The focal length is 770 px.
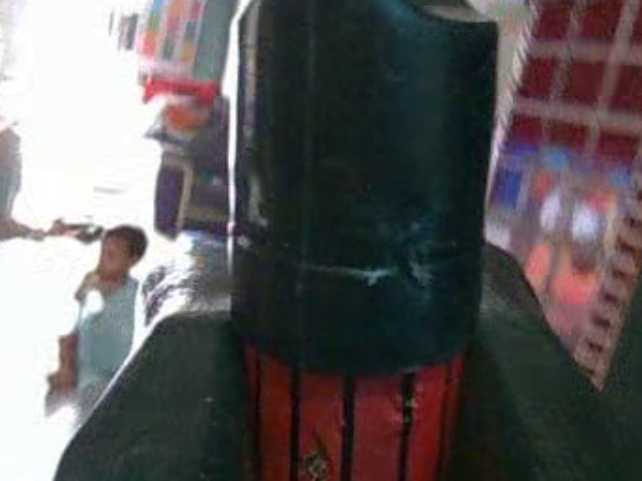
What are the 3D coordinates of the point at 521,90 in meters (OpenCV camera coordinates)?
(0.175, -0.132, 0.678)

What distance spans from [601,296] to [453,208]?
56.8 centimetres

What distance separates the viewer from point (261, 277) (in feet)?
0.21

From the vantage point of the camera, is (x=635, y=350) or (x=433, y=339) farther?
(x=635, y=350)

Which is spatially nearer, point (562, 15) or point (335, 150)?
point (335, 150)

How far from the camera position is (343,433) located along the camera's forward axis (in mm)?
65

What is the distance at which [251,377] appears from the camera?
69 millimetres

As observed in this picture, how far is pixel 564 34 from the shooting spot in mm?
637

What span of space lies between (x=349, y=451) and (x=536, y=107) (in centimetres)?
63.4

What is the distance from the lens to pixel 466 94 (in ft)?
0.20

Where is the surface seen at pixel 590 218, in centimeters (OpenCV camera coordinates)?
(20.9, -1.8, 60.3)

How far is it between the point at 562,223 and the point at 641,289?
0.255ft

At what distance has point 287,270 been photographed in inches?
2.49

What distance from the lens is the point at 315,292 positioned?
63mm

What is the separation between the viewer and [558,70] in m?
0.64

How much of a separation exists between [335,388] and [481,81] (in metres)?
0.03

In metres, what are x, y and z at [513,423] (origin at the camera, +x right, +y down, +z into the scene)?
(0.016, 0.015, 0.064)

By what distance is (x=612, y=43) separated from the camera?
595 millimetres

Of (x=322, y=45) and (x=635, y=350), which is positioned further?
(x=635, y=350)

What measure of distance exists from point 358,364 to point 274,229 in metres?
0.01

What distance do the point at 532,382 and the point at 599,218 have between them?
56.6 centimetres
